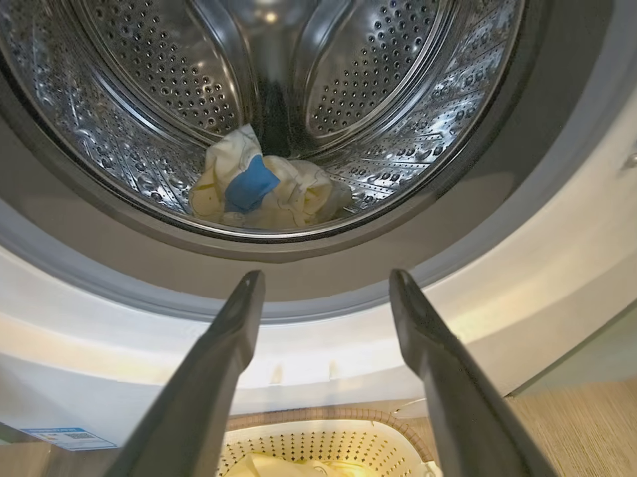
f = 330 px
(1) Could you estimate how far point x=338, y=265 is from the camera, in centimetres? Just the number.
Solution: 26.3
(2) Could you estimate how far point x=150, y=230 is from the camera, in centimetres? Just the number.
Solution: 25.6
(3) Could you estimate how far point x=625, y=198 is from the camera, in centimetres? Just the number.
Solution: 18.4
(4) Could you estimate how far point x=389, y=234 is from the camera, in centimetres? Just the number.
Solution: 26.2
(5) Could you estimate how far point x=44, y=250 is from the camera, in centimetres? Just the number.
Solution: 18.6
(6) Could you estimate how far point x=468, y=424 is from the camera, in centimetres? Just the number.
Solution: 5.7
